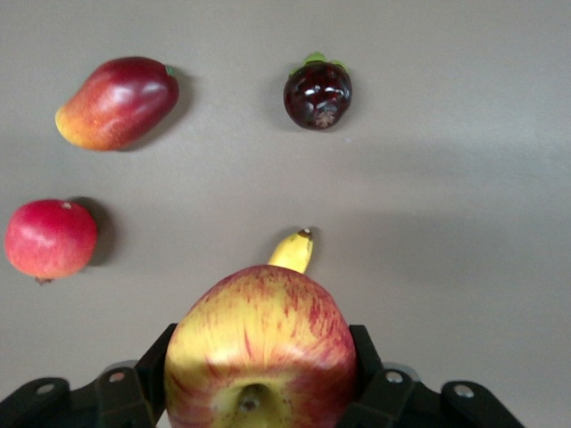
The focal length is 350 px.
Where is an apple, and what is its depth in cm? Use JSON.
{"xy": [260, 354], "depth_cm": 10.9}
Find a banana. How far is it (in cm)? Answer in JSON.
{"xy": [292, 253], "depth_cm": 33.9}
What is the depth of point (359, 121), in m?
0.342
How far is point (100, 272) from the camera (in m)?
0.392
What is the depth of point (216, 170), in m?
0.360
